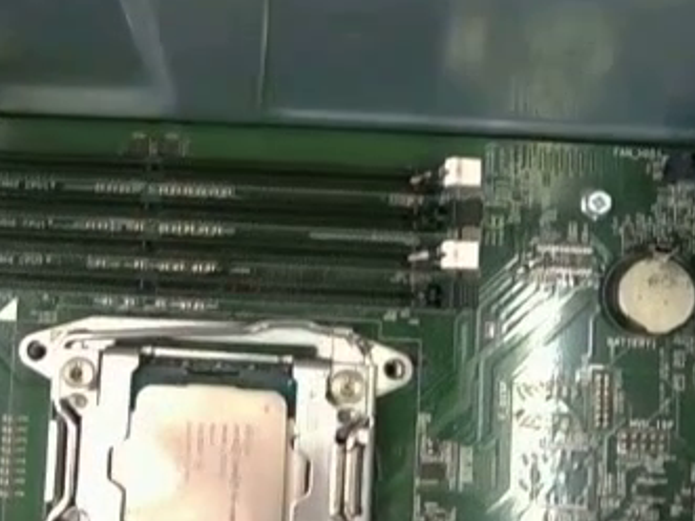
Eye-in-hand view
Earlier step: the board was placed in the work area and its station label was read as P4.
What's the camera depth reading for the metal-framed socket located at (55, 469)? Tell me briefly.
Approximately 20.3 cm.
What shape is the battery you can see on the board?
The battery is round, like a coin.
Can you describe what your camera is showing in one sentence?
A green circuit board is seen from above, with a processor in a metal frame, a row of long dark memory slots and a round silver battery.
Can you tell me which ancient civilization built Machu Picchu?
The Inca
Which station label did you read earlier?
P4
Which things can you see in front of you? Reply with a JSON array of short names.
["green motherboard", "processor", "metal socket frame", "memory slots", "white slot latches", "coin battery", "screw"]
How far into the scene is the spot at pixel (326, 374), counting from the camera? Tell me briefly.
Somewhere near 21.3 cm.
